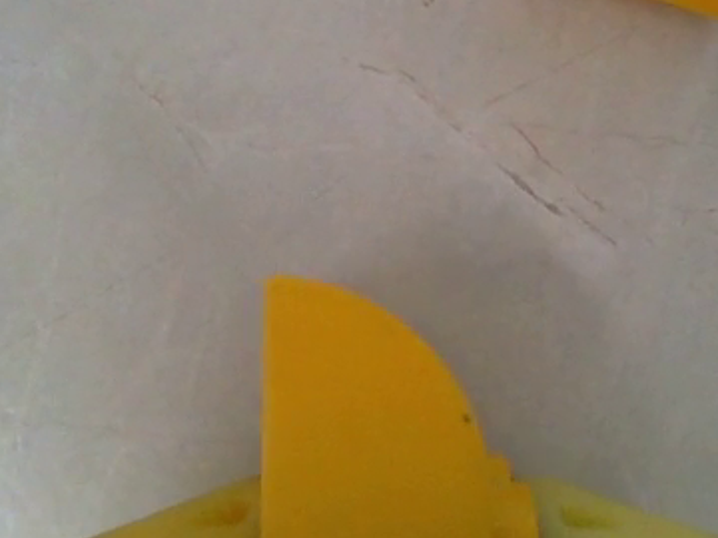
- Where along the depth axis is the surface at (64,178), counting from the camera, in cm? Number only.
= 10.1
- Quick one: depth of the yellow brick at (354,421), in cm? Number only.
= 7.2
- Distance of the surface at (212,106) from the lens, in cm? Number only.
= 10.1
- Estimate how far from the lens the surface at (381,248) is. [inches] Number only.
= 3.9
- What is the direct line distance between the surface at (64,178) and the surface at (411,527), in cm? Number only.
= 6.3
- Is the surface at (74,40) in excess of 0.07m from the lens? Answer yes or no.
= yes
